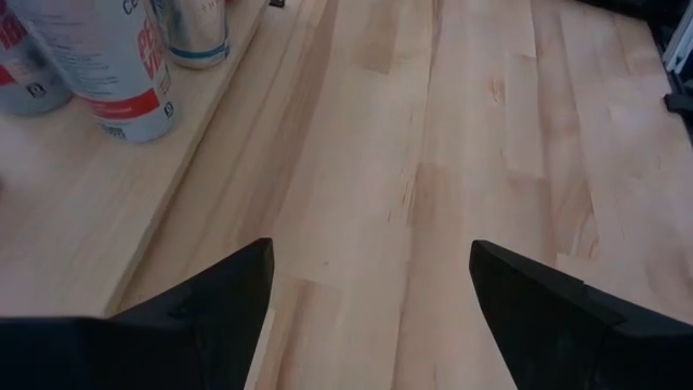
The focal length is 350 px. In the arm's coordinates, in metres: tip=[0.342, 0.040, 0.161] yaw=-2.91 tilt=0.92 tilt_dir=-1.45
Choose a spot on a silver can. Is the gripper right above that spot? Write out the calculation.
Silver can: pixel (191, 17)
Spot straight below the gripper: (330, 348)
Gap right in the image ≈ -0.116 m
Gap up in the image ≈ 0.199 m
Image right, in the arm's axes = (cos(yaw), sin(yaw)) = (cos(-2.91), sin(-2.91)) = (-0.973, -0.230)
Image up, in the arm's axes = (-sin(yaw), cos(yaw)) = (0.230, -0.973)
Move = gap right × image right + gap up × image up = -0.116 × (-0.973, -0.230) + 0.199 × (0.230, -0.973) = (0.159, -0.167) m
Target = tip + move = (0.342, 0.040) + (0.159, -0.167) = (0.501, -0.127) m
Length of the move = √(0.159² + (-0.167)²) = 0.231 m
Lined up (within 0.02 m)? 0.231 ≥ 0.02, so no
